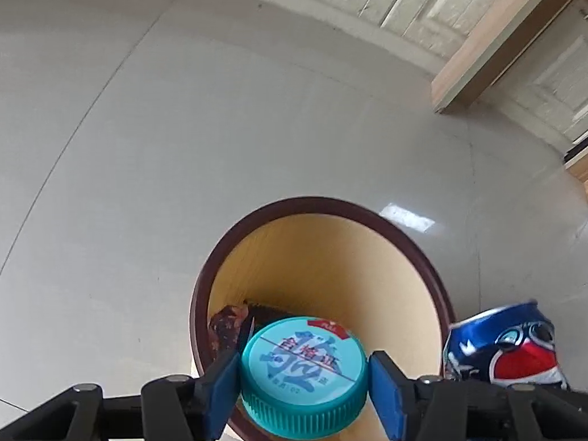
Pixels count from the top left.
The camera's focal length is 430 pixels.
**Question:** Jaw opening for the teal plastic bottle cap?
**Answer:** 4.1 cm

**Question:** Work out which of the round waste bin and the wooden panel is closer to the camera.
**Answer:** the round waste bin

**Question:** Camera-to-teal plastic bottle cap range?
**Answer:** 13.1 cm

